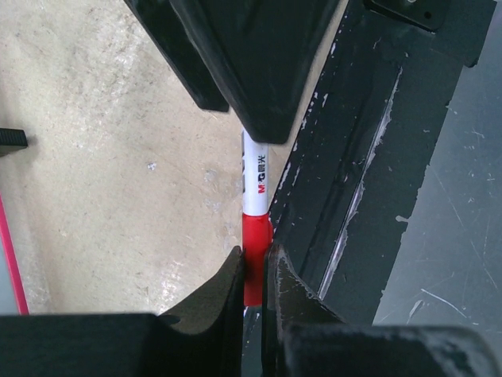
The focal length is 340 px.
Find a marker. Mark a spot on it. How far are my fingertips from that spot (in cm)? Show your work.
Where the fingertips would meet: at (261, 250), depth ≈ 14.8 cm
Marker: at (256, 227), depth ≈ 13.6 cm
Forward = object depth - fingertip depth = 13.6 - 14.8 = -1.2 cm
Right of the fingertips ≈ -0.1 cm
Down from the fingertips ≈ -1.1 cm
Total distance = √(forward² + right² + down²) = √((-1.2)² + (-0.1)² + (-1.1)²) = 1.6 cm
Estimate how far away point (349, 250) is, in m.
0.277
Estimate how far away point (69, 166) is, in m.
0.256
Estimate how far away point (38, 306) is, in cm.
25.0
